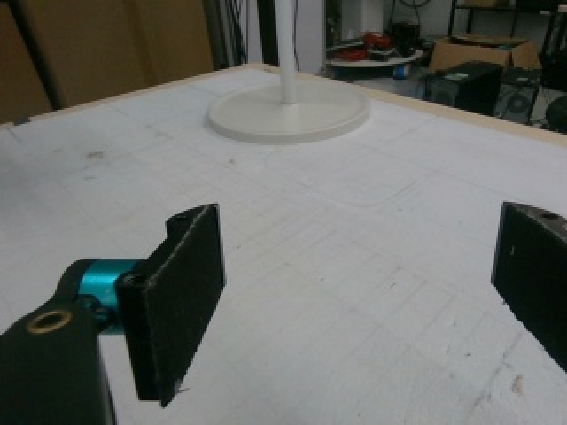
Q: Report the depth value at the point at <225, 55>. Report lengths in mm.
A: The depth is 2174 millimetres.
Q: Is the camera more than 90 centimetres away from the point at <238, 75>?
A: No
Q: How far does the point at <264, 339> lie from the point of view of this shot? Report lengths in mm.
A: The point at <264, 339> sits about 211 millimetres away.
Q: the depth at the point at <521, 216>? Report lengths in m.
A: Estimated at 0.088 metres.
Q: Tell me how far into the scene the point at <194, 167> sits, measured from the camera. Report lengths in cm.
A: About 39.0 centimetres from the camera.
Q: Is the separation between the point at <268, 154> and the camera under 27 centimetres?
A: No
